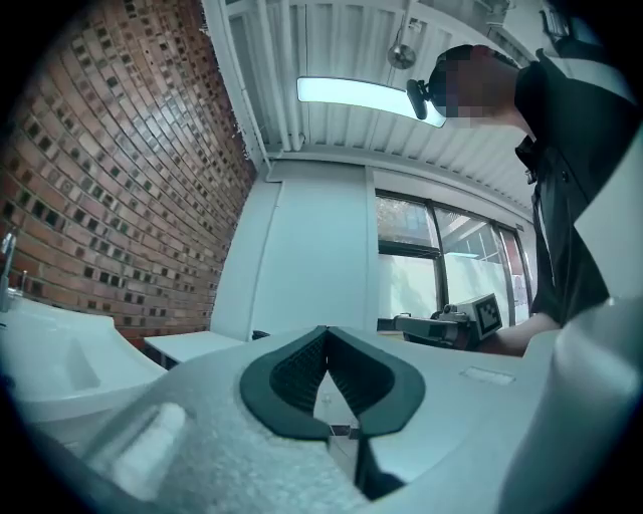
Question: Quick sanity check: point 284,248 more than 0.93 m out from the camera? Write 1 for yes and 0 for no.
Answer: 1

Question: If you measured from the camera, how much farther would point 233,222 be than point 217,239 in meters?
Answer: 0.19

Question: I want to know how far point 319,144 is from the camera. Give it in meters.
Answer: 1.62

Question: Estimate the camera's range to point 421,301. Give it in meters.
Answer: 1.47

